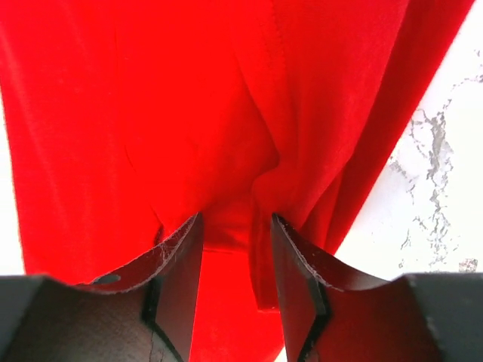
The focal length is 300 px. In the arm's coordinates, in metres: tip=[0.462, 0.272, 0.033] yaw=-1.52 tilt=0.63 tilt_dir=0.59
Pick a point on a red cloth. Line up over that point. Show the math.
Red cloth: pixel (155, 112)
Spot straight below the gripper: (242, 214)
Offset right in the image ≈ -0.045 m
Offset up in the image ≈ 0.052 m
Image right, in the arm's axes = (cos(yaw), sin(yaw)) = (cos(-1.52), sin(-1.52)) = (0.051, -0.999)
Image up, in the arm's axes = (-sin(yaw), cos(yaw)) = (0.999, 0.051)
Move = offset right × image right + offset up × image up = -0.045 × (0.051, -0.999) + 0.052 × (0.999, 0.051) = (0.050, 0.048) m
Target = tip + move = (0.462, 0.272) + (0.050, 0.048) = (0.512, 0.320) m
Length of the move = √(0.050² + 0.048²) = 0.069 m
Lined up before the move (within 0.02 m)? 0.069 ≥ 0.02, so no
